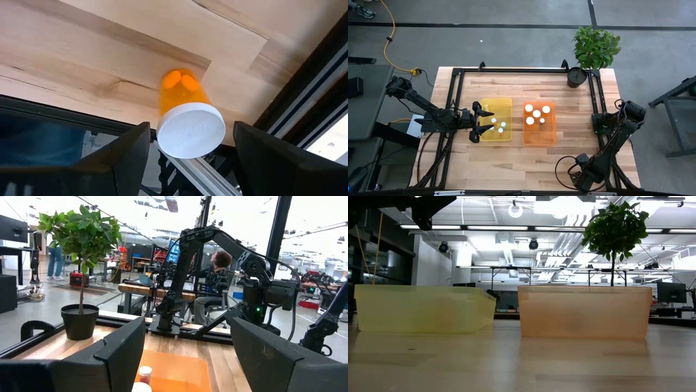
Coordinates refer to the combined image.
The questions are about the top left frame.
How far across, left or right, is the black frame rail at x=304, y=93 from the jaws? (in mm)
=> Right: 118 mm.
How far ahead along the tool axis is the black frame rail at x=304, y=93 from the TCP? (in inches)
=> 2.9 in.
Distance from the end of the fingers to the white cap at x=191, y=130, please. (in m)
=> 0.006 m.
